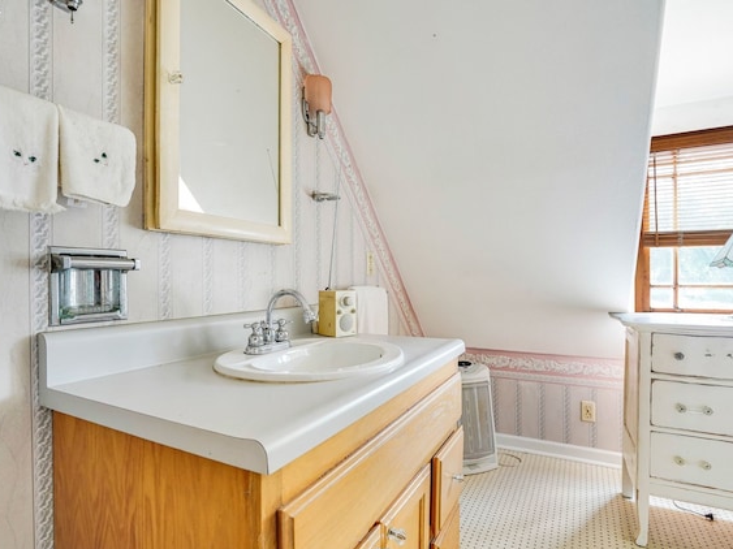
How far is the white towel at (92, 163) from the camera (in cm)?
79.2
